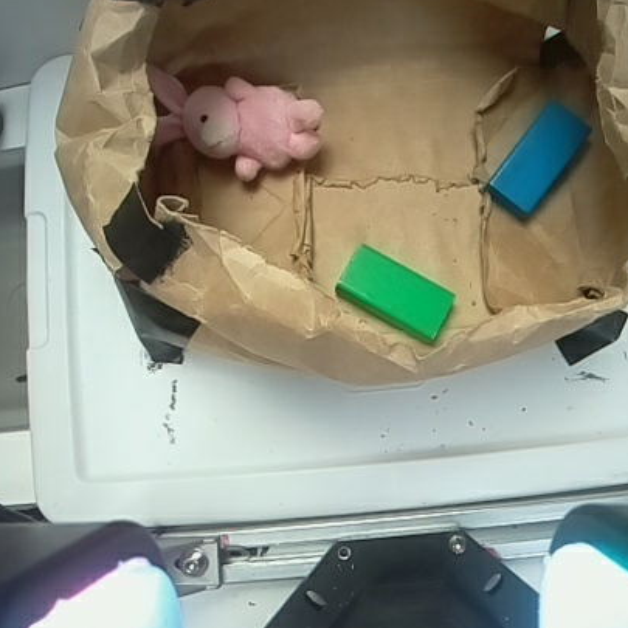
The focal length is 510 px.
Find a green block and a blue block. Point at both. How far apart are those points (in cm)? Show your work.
Green block: at (397, 293), depth: about 28.1 cm
Blue block: at (540, 160), depth: about 28.0 cm
Offset across the image: about 11.0 cm
Depth offset = 28.1 - 28.0 = 0.1 cm
Total distance = sqrt(offset across the image^2 + depth offset^2) = sqrt(11.0^2 + 0.1^2) = 11.0 cm
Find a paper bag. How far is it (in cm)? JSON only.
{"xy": [104, 151], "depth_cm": 18.9}
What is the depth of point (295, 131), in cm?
27.4
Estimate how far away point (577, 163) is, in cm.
29.1
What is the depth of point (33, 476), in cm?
29.6
